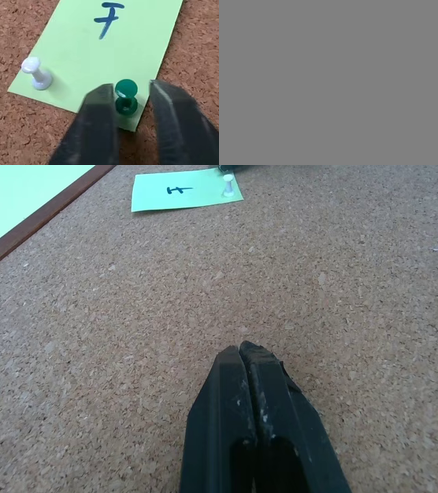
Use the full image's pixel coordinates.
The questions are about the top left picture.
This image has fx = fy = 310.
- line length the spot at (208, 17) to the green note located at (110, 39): 43 millimetres
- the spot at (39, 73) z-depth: 110 millimetres
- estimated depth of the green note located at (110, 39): 125 millimetres
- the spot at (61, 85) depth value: 116 millimetres
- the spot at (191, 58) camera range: 120 millimetres
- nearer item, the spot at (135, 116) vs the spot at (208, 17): The spot at (135, 116)
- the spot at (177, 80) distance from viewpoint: 116 millimetres
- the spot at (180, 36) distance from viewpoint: 125 millimetres
